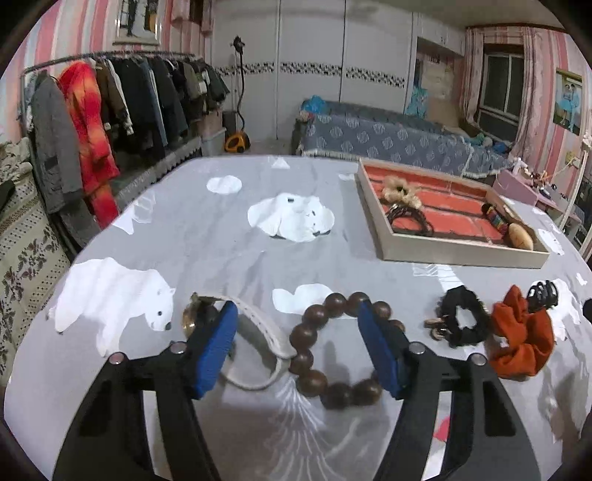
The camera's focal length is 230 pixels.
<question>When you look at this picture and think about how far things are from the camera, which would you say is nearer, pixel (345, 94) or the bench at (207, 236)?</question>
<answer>bench at (207, 236)</answer>
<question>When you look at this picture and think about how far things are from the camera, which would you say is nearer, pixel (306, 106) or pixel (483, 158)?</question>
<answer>pixel (483, 158)</answer>
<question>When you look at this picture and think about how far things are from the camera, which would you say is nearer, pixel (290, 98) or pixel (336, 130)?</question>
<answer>pixel (336, 130)</answer>
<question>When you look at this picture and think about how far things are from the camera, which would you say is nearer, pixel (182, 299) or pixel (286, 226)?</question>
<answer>pixel (182, 299)</answer>
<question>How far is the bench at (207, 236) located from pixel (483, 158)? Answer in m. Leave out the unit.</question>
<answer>2.02</answer>
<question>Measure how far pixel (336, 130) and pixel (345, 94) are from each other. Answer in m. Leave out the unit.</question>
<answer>2.10</answer>
